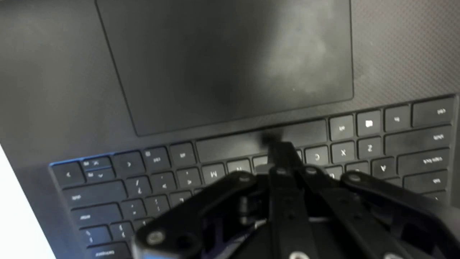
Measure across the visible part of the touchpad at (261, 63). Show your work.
Actual span ~ 14.6 cm
Edge pixels: (116, 67), (351, 61)
Span in pixels = sqrt((351 - 116)**2 + (67 - 61)**2) = 235 px
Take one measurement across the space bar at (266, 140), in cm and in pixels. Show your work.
Actual span ~ 8.9 cm
Edge pixels: (197, 152), (326, 130)
Span in pixels = sqrt((326 - 197)**2 + (152 - 130)**2) = 131 px
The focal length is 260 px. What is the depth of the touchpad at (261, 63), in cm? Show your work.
Depth = focal length * actual span / span in pixels = 260 * 14.6 / 235 = 16.2 cm
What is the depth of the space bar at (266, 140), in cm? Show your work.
Depth = focal length * actual span / span in pixels = 260 * 8.9 / 131 = 17.7 cm
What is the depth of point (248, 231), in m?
0.12
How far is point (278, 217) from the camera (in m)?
0.09
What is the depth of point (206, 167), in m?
0.18
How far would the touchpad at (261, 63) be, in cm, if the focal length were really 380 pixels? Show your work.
Depth = focal length * actual span / span in pixels = 380 * 14.6 / 235 = 23.6 cm
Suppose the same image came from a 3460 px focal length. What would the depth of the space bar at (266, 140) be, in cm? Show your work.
Depth = focal length * actual span / span in pixels = 3460 * 8.9 / 131 = 235.1 cm
